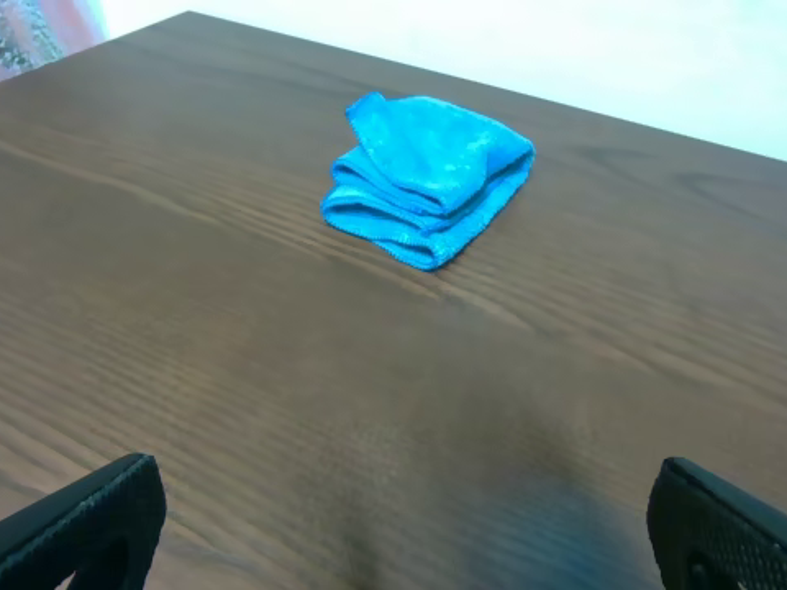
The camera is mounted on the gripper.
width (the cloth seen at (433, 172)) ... 4.4 in
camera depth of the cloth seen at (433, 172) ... 14.3 in
